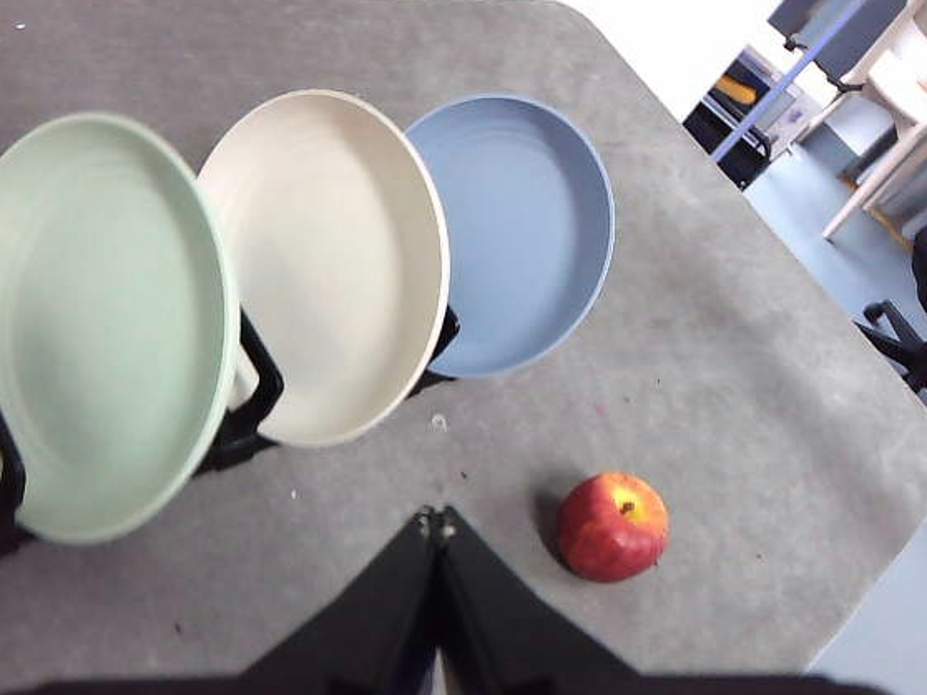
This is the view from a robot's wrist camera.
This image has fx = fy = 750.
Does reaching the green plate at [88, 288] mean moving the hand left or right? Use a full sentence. To bring the tool in line with the green plate at [88, 288], nudge it left.
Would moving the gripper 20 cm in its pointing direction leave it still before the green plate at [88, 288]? Yep.
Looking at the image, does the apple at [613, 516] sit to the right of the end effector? Yep.
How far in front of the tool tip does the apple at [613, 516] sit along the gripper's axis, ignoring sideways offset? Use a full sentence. Only counting the approach direction, the apple at [613, 516] is forward of the fingertip plane by 32.4 cm.
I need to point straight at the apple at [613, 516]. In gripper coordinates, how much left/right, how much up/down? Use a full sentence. It's 11.8 cm right and 18.9 cm down in the gripper's frame.
